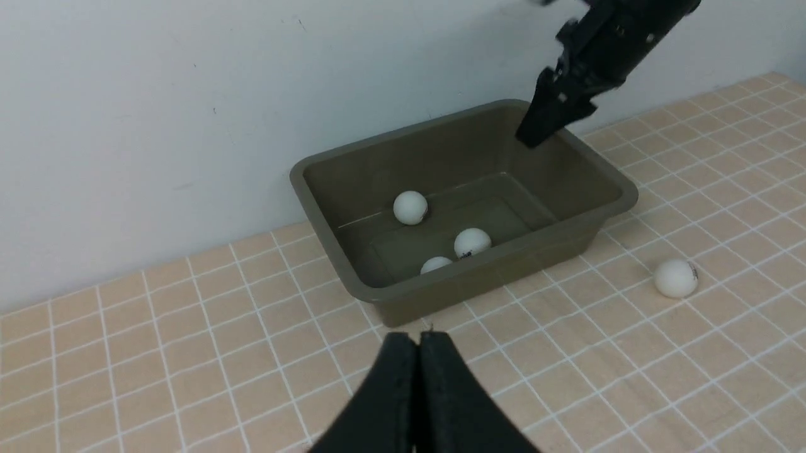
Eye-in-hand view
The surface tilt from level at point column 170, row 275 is 0°.
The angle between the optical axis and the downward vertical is 49°.
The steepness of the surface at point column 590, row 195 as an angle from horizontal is 79°.
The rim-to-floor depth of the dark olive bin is 9.4 cm.
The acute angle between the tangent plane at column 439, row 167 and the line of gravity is 3°.
